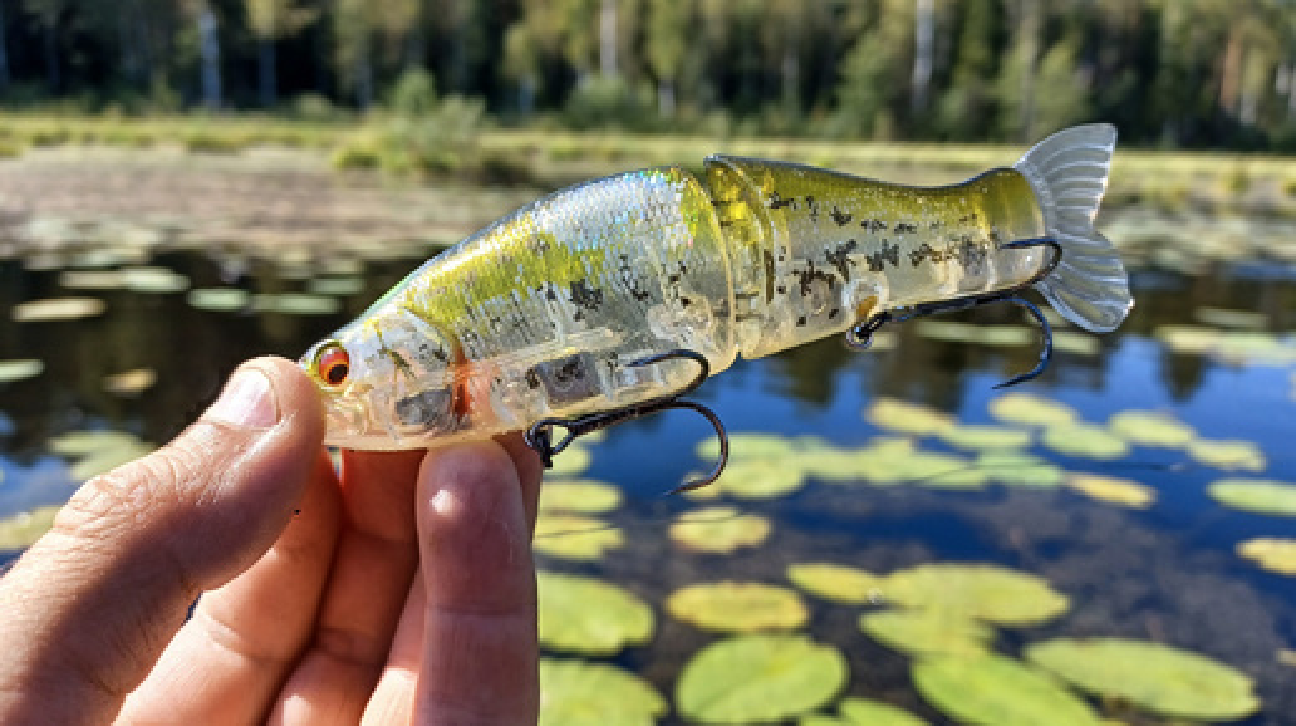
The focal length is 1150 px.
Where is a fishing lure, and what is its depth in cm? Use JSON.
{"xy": [702, 292], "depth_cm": 19.8}
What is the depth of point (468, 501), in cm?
20.0
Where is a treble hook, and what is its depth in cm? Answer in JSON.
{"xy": [978, 300], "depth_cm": 21.3}
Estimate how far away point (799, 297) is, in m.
0.20
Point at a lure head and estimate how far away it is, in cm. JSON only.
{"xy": [385, 383], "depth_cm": 19.7}
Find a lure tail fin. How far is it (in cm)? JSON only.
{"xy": [1073, 229], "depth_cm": 20.8}
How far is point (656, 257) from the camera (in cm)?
19.8
